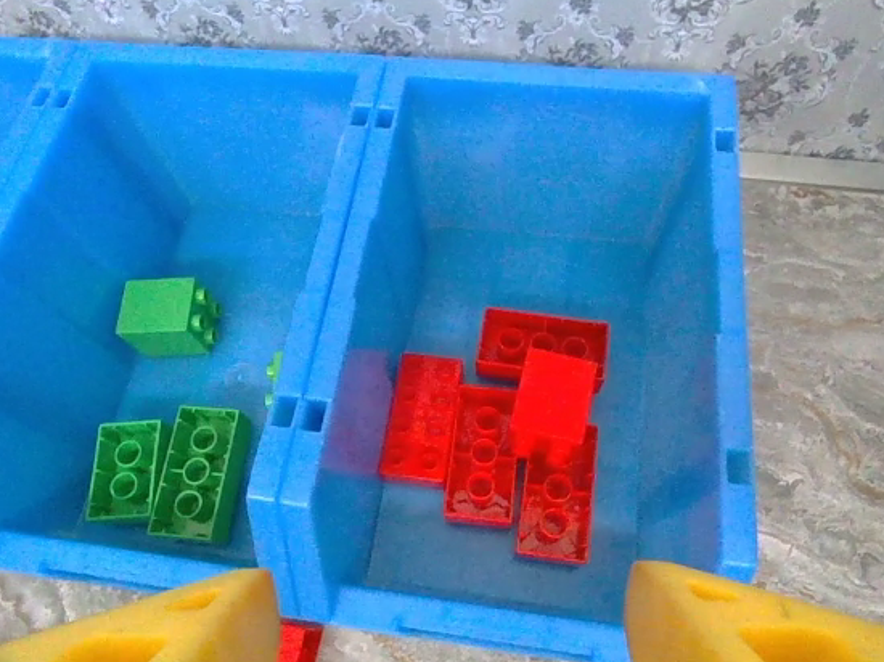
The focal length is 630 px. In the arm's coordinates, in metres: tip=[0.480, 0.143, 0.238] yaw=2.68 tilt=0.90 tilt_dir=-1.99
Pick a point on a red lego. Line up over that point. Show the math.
Red lego: pixel (420, 429)
Where the gripper would land: (480, 639)
Offset right in the picture ≈ -0.025 m
Offset up in the picture ≈ 0.096 m
Picture right, in the arm's axes = (cos(yaw), sin(yaw)) = (cos(2.68), sin(2.68)) = (-0.895, 0.445)
Picture up, in the arm's axes = (-sin(yaw), cos(yaw)) = (-0.445, -0.895)
Move = offset right × picture right + offset up × picture up = -0.025 × (-0.895, 0.445) + 0.096 × (-0.445, -0.895) = (-0.020, -0.097) m
New position = tip + move = (0.480, 0.143) + (-0.020, -0.097) = (0.460, 0.046) m
Length of the move = √((-0.020)² + (-0.097)²) = 0.099 m
Lined up before moving (within 0.02 m)? 0.099 ≥ 0.02, so no
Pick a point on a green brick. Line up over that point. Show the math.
Green brick: pixel (203, 474)
Where the gripper would land: (480, 639)
Offset right in the picture ≈ -0.136 m
Offset up in the picture ≈ 0.081 m
Picture right, in the arm's axes = (cos(yaw), sin(yaw)) = (cos(2.68), sin(2.68)) = (-0.895, 0.445)
Picture up, in the arm's axes = (-sin(yaw), cos(yaw)) = (-0.445, -0.895)
Move = offset right × picture right + offset up × picture up = -0.136 × (-0.895, 0.445) + 0.081 × (-0.445, -0.895) = (0.086, -0.133) m
New position = tip + move = (0.480, 0.143) + (0.086, -0.133) = (0.566, 0.010) m
Length of the move = √(0.086² + (-0.133)²) = 0.158 m
Lined up before moving (within 0.02 m)? 0.158 ≥ 0.02, so no
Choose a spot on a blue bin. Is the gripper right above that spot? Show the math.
Blue bin: pixel (574, 193)
Where the gripper would land: (480, 639)
Offset right in the picture ≈ 0.059 m
Offset up in the picture ≈ 0.214 m
Picture right, in the arm's axes = (cos(yaw), sin(yaw)) = (cos(2.68), sin(2.68)) = (-0.895, 0.445)
Picture up, in the arm's axes = (-sin(yaw), cos(yaw)) = (-0.445, -0.895)
Move = offset right × picture right + offset up × picture up = 0.059 × (-0.895, 0.445) + 0.214 × (-0.445, -0.895) = (-0.148, -0.165) m
New position = tip + move = (0.480, 0.143) + (-0.148, -0.165) = (0.332, -0.022) m
Length of the move = √((-0.148)² + (-0.165)²) = 0.222 m
Lined up (within 0.02 m)? 0.222 ≥ 0.02, so no
